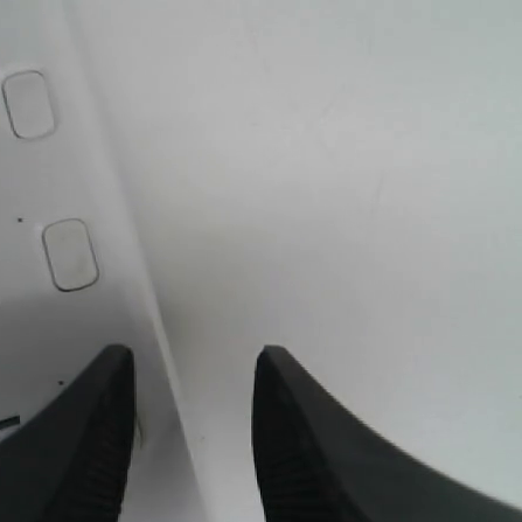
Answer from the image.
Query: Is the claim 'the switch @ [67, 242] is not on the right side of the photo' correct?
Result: yes
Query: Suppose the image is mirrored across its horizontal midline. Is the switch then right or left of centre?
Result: left
